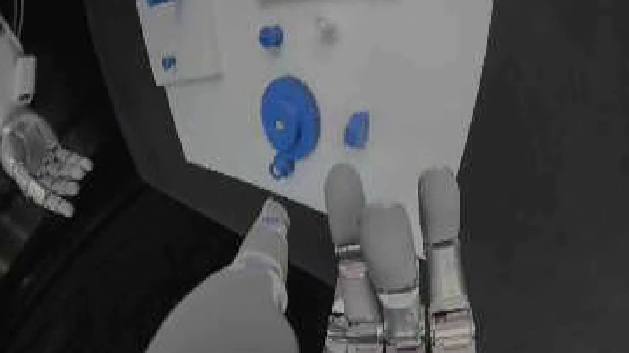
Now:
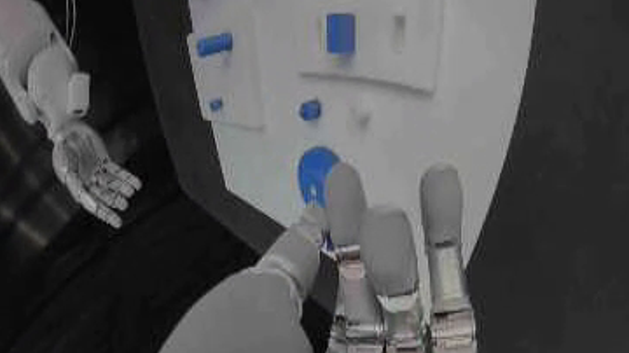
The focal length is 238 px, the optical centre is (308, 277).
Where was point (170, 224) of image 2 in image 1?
[133, 224]
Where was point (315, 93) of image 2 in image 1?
[275, 18]
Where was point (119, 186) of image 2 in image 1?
[69, 170]
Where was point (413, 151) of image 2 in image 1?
[385, 55]
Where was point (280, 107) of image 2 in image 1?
[238, 45]
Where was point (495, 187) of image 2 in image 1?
[476, 79]
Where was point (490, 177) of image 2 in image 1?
[469, 68]
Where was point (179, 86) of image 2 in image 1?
[130, 62]
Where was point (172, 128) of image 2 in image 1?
[125, 112]
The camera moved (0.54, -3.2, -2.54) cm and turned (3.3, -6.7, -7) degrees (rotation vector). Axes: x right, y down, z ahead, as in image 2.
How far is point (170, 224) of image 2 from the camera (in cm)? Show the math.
In image 1: (133, 224)
Lens distortion: too large to triangulate
Estimated depth ≈ 131.2 cm
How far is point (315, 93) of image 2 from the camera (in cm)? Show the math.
In image 1: (275, 18)
Lens distortion: too large to triangulate
Estimated depth ≈ 18.5 cm
